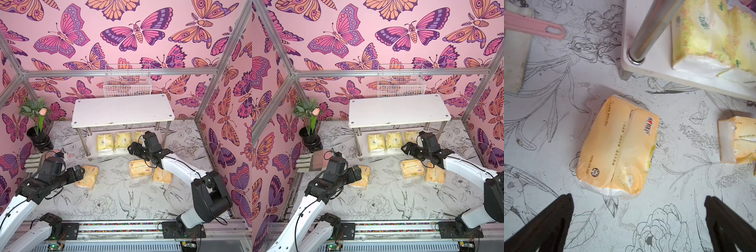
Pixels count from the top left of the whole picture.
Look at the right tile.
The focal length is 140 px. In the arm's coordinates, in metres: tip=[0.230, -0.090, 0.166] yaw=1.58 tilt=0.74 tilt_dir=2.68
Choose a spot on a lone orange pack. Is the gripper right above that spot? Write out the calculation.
Lone orange pack: at (619, 146)
Spot straight below the gripper: (608, 176)
Error right in the image ≈ 0.014 m
Error up in the image ≈ 0.038 m
Image right, in the arm's axes = (cos(yaw), sin(yaw)) = (cos(1.58), sin(1.58)) = (-0.009, 1.000)
Image up, in the arm's axes = (-sin(yaw), cos(yaw)) = (-1.000, -0.009)
Move = error right × image right + error up × image up = 0.014 × (-0.009, 1.000) + 0.038 × (-1.000, -0.009) = (-0.038, 0.014) m
Goal = tip + move = (0.230, -0.090) + (-0.038, 0.014) = (0.192, -0.076) m
Distance to move = √((-0.038)² + 0.014²) = 0.040 m
Lined up (within 0.02 m)? 0.040 ≥ 0.02, so no
